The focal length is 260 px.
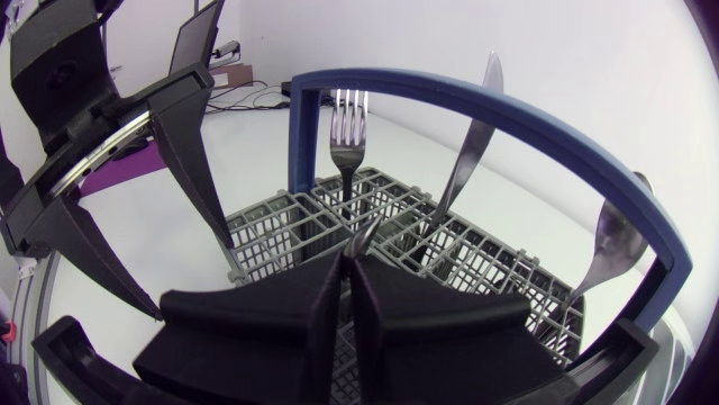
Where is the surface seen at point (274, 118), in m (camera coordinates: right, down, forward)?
(-0.232, -0.220, 0.751)

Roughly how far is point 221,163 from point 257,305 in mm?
508

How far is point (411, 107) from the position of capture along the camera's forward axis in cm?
70.1

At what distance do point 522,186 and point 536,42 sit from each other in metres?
0.32

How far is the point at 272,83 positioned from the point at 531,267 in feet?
5.66

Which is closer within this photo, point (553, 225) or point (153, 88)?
point (153, 88)

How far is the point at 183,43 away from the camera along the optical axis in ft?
2.66

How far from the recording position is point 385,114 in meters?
0.80

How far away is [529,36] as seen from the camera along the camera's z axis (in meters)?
0.36

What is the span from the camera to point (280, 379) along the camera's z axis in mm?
29

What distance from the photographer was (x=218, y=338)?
3.6 centimetres

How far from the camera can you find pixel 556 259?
0.950 ft

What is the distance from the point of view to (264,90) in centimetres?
116.0

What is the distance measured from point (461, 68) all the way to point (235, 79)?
192.2 cm

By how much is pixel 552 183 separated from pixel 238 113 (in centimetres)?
93.5

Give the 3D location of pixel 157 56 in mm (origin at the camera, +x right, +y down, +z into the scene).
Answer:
(-1858, -1290, 1706)

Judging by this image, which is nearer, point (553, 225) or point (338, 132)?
point (338, 132)

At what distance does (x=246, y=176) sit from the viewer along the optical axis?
44.4 centimetres

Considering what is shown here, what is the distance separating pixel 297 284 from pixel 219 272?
24.8 centimetres

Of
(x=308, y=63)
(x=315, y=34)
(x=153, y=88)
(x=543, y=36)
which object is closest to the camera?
(x=153, y=88)

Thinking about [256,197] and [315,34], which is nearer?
[256,197]

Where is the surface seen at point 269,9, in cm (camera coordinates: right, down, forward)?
(-53.5, -120.2, 133.6)

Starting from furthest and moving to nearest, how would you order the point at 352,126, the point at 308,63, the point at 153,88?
the point at 308,63, the point at 352,126, the point at 153,88
